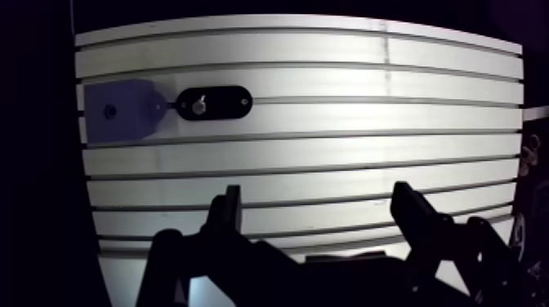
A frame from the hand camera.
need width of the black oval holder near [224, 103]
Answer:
1.8 inches
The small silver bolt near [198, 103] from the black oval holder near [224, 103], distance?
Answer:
2.0 inches
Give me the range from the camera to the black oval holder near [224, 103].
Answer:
16.3 inches
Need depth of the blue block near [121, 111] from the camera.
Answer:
13.8 inches
